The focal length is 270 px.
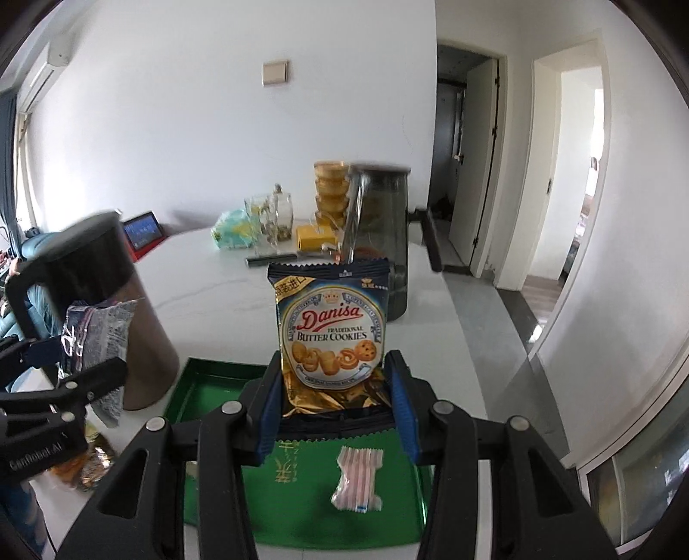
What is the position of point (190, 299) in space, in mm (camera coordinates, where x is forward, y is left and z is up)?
(484, 300, -21)

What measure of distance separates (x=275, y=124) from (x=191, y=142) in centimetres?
34.3

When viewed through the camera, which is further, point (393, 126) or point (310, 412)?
point (393, 126)

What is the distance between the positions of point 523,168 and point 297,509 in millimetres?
2263

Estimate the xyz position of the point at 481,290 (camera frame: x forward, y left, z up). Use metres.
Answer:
(2.016, -1.217, -0.008)

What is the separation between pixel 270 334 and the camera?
41.8cm

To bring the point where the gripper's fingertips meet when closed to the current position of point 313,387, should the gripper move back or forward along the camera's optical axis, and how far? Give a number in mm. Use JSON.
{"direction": "back", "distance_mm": 26}

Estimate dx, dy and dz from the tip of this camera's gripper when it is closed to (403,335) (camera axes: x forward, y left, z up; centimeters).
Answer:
(29.1, -10.7, -3.9)

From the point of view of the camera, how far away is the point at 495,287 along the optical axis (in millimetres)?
2047

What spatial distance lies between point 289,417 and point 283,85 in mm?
863

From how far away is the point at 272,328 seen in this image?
1.398 ft

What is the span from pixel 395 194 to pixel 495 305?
6.223 feet

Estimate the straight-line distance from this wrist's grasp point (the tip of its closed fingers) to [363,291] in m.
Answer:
0.038

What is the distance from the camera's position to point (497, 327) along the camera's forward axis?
1615mm

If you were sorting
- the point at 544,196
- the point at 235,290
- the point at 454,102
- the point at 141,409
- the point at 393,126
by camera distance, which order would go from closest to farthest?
1. the point at 141,409
2. the point at 235,290
3. the point at 393,126
4. the point at 544,196
5. the point at 454,102

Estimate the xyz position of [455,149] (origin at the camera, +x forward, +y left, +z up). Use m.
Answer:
(2.880, -1.550, 1.823)

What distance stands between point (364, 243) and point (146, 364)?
35.8 cm

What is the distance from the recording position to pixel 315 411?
0.099m

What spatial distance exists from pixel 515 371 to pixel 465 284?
0.960 metres

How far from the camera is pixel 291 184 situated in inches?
31.63

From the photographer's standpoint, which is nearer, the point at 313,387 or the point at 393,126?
the point at 313,387

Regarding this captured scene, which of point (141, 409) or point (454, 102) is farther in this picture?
point (454, 102)

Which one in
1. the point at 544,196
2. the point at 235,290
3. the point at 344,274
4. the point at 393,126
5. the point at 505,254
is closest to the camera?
the point at 344,274

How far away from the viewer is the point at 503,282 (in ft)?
6.589

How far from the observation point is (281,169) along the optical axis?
0.779 m

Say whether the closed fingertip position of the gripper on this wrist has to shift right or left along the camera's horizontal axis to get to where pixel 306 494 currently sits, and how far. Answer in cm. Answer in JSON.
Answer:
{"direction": "left", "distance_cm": 3.3}

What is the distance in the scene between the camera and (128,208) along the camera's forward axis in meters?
0.947
